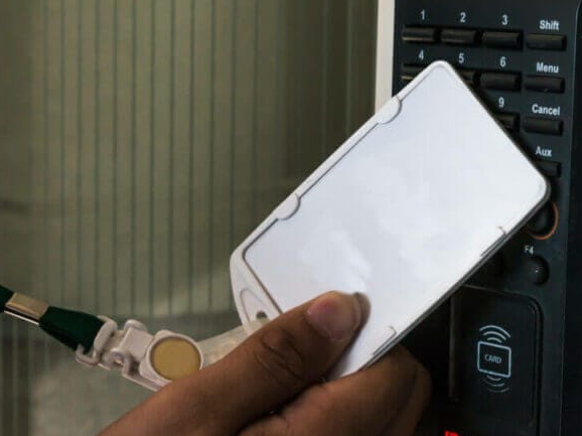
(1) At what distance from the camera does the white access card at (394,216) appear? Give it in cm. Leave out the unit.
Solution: 54.1
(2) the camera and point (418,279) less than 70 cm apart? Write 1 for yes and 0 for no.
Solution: 1
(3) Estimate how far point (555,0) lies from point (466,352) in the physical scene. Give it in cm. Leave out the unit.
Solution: 10.6
